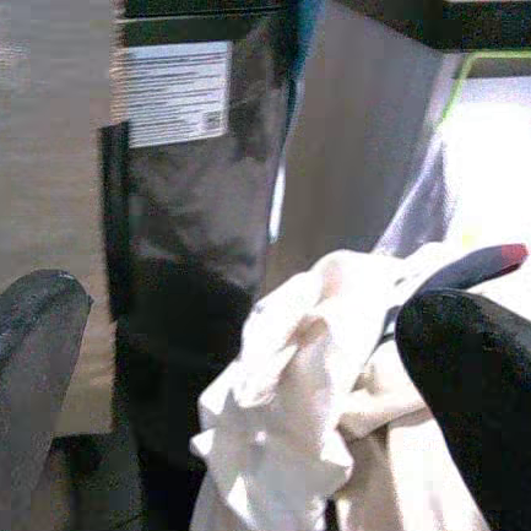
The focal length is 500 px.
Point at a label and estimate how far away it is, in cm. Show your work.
Position in the image: (174, 93)
Opposite edges: (174, 45), (180, 142)
Span in pixels = √((180 − 174)² + (142 − 45)²) = 97 px
Real span ≈ 4.7 cm
Distance from the camera = focal length × real span / span in pixels = 500 × 4.7 / 97 = 24.2 cm
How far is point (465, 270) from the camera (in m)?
0.21
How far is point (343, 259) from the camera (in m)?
0.26
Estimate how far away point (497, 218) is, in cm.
45.6
